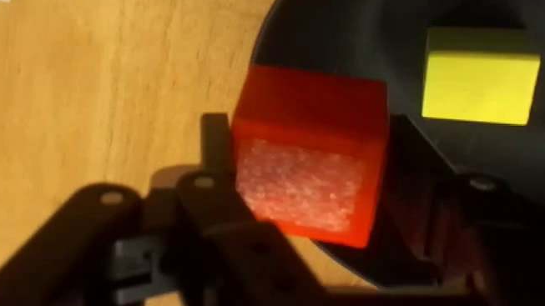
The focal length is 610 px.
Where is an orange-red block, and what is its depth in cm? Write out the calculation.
Location: (310, 126)
Endpoints: (234, 145), (384, 166)
Apparent span = √((384 - 234)² + (166 - 145)²) = 151 px
True span ≈ 3.5 cm
Depth = focal length × true span / apparent span = 610 × 3.5 / 151 = 14.1 cm
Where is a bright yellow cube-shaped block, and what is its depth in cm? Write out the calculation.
Location: (484, 61)
Endpoints: (478, 121), (485, 28)
Apparent span = √((485 - 478)² + (121 - 28)²) = 93 px
True span ≈ 3.3 cm
Depth = focal length × true span / apparent span = 610 × 3.3 / 93 = 21.6 cm
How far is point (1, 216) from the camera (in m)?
0.397
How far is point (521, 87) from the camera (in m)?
0.203
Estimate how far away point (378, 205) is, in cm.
16.7
